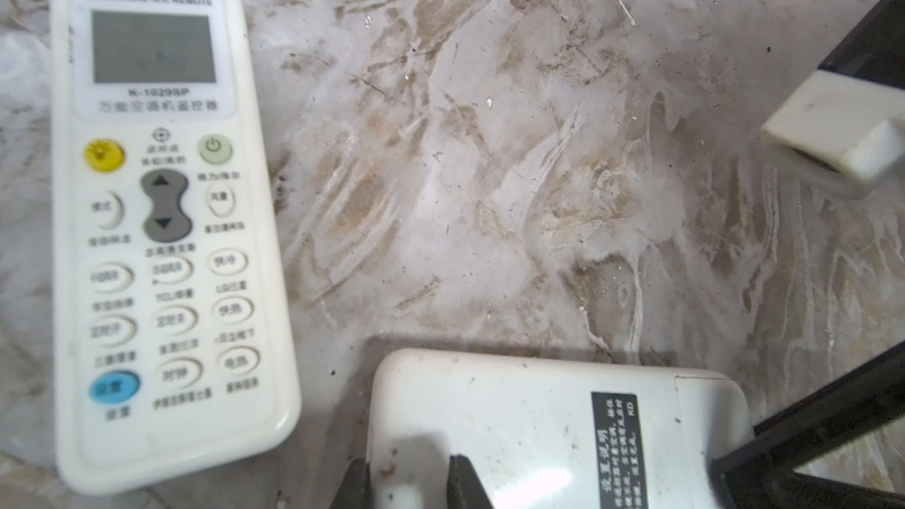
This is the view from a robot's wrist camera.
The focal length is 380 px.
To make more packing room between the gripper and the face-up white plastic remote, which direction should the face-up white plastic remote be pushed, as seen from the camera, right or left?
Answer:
left
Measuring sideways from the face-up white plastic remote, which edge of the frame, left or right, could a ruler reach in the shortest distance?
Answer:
left
